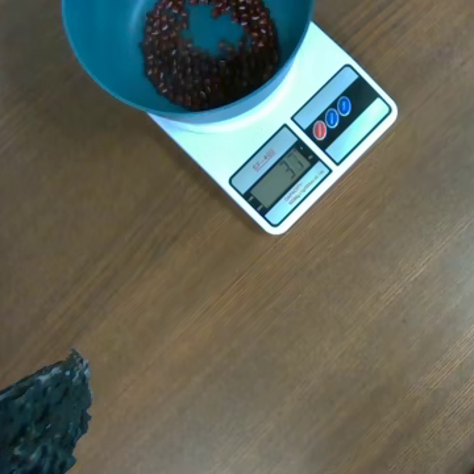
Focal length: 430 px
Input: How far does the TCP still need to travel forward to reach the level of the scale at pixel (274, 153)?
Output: 27.6 cm
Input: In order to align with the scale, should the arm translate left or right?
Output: left
